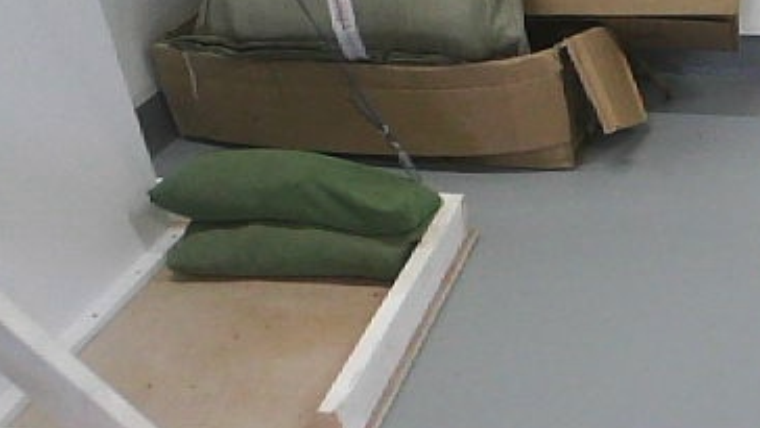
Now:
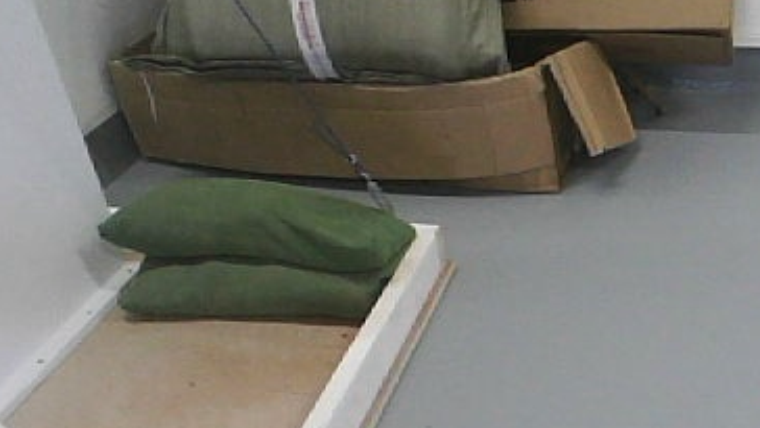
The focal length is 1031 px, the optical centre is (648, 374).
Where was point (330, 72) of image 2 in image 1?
[362, 52]
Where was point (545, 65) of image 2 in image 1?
[563, 48]
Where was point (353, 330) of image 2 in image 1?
[384, 289]
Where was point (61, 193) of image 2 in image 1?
[114, 160]
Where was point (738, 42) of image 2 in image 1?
[743, 30]
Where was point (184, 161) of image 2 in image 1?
[220, 140]
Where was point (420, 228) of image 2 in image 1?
[446, 197]
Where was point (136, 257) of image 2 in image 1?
[182, 223]
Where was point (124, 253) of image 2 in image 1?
[170, 219]
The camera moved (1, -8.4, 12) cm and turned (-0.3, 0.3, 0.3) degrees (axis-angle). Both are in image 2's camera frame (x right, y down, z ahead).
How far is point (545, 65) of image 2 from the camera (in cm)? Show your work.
Same point in image 1: (563, 48)
Lens distortion: small
Without the rotation = (563, 48) rotated by (0.3, -0.3, -0.3) degrees = (556, 42)
Disparity in y = 42 - 65 = -23 px
Pixels from centre = 42 - 374 = -332 px
Depth = (focal length · move down - pixels from centre · move ahead) / disparity = (1031 · (-8.4) - (-332) · 12) / (-23) = (-8660.4 - (-3984)) / (-23) = -4676.4 / (-23) = 203.3 cm
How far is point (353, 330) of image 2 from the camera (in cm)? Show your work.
Same point in image 1: (384, 289)
Lens distortion: small
Without the rotation = (384, 289) rotated by (0.3, -0.3, -0.3) degrees = (378, 285)
Disparity in y = 285 - 330 = -45 px
Pixels from centre = 285 - 374 = -89 px
Depth = (focal length · move down - pixels from centre · move ahead) / disparity = (1031 · (-8.4) - (-89) · 12) / (-45) = (-8660.4 - (-1068)) / (-45) = -7592.4 / (-45) = 168.7 cm
